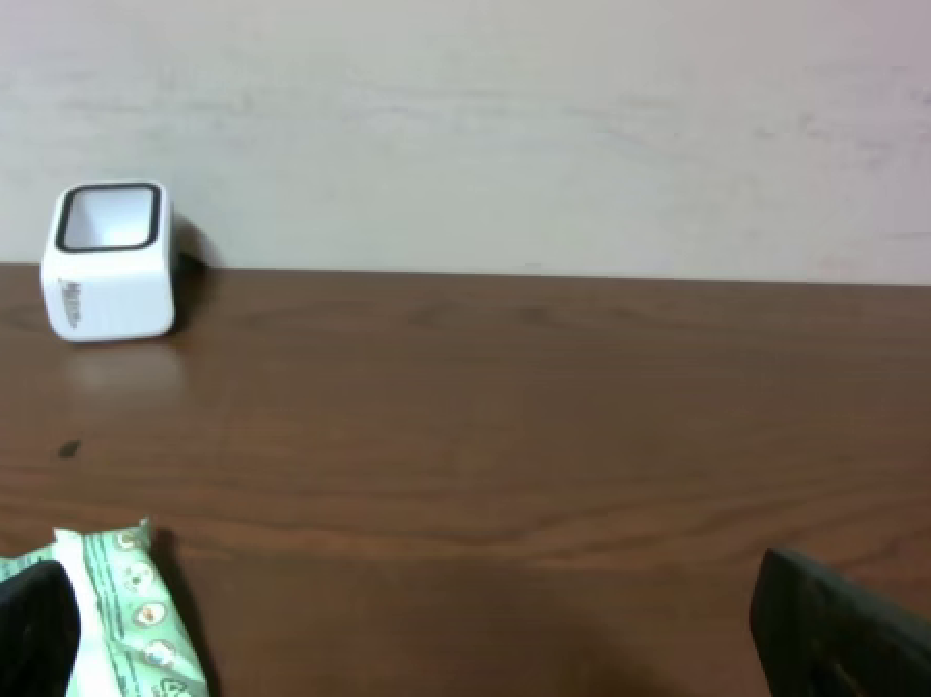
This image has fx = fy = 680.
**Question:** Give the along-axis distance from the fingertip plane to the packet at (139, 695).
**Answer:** That'd be 92 mm.

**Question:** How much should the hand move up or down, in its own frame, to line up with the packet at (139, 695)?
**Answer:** Move the gripper 129 mm down.

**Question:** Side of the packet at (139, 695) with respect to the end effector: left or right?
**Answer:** Looks like left.

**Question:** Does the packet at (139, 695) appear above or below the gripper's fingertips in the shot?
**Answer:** The packet at (139, 695) appears below the gripper's fingertips in the shot.

